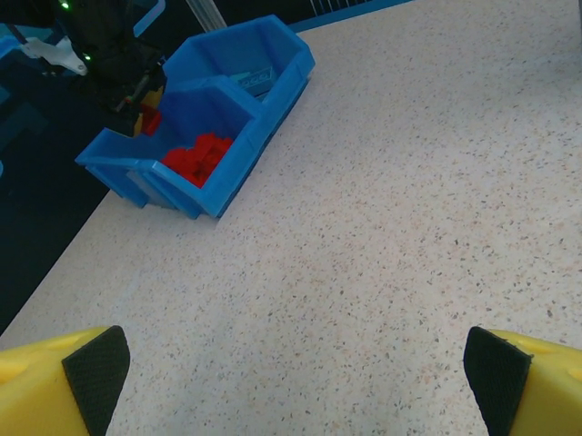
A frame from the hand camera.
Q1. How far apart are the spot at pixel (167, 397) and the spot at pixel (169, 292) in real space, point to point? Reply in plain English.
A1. ~12.3 centimeters

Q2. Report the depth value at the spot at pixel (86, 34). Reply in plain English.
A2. About 32.3 centimeters.

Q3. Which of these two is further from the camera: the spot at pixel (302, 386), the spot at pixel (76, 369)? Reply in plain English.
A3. It's the spot at pixel (302, 386).

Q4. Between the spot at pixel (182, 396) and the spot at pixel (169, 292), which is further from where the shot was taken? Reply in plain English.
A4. Looks like the spot at pixel (169, 292).

